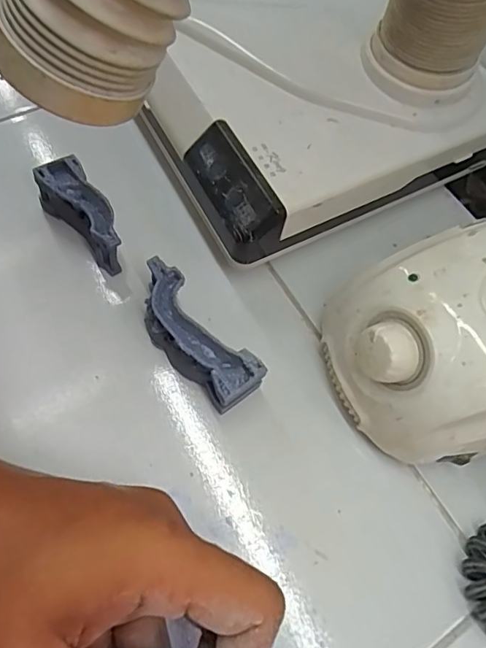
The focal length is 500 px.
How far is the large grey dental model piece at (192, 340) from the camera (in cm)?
28.0
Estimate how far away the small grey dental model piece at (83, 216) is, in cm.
30.7
